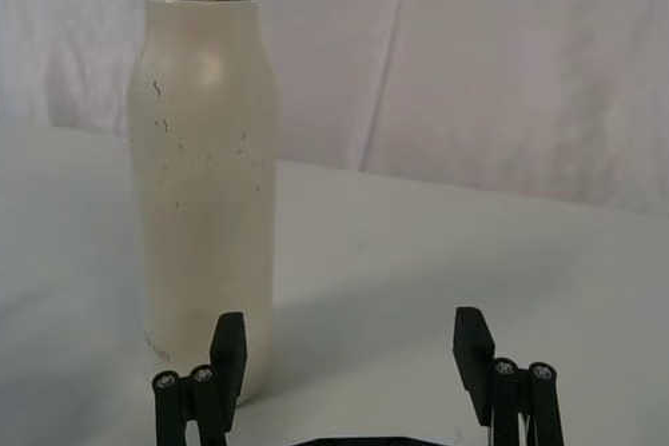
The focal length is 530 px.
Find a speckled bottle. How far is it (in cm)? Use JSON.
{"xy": [202, 87], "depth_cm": 21.2}
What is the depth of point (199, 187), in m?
0.223
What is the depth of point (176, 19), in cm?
20.8
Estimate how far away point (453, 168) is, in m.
0.602
